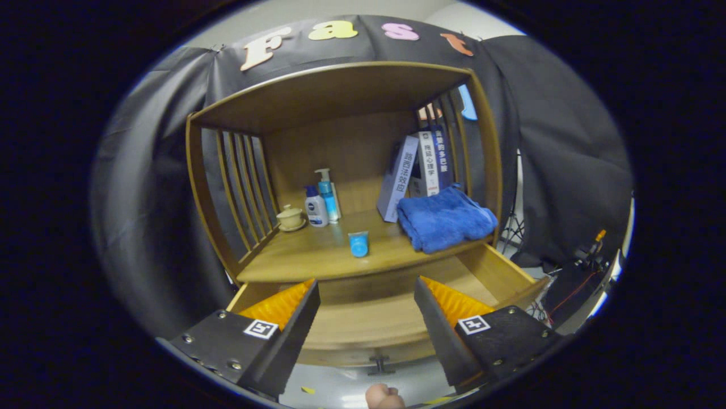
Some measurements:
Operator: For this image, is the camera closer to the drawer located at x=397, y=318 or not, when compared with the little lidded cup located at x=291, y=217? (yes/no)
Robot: yes
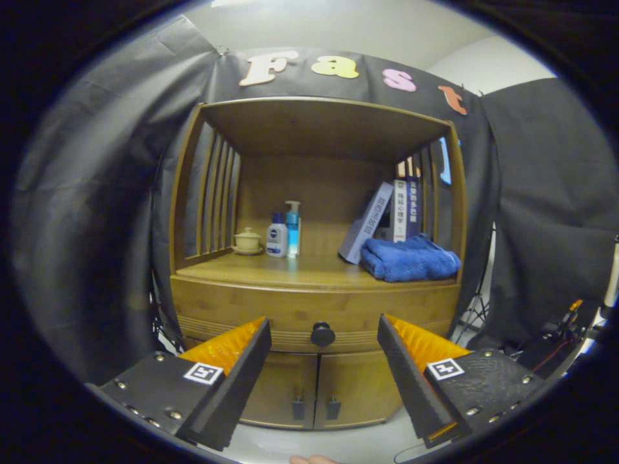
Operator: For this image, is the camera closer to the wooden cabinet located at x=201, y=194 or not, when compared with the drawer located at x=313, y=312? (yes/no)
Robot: no
